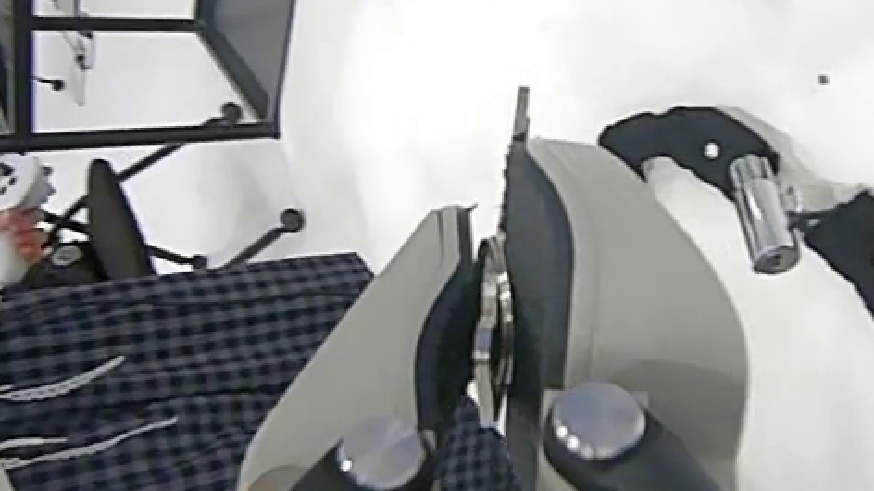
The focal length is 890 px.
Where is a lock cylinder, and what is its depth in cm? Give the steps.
Pixel: (761, 214)
Opposite edges: (748, 154), (779, 273)
Apparent span = √((779 - 748)² + (273 - 154)²) = 123 px
Actual span ≈ 5.1 cm
Depth = focal length · actual span / apparent span = 890 · 5.1 / 123 = 36.9 cm
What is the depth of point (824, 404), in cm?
37.2
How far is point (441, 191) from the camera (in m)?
0.588
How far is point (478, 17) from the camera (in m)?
0.540
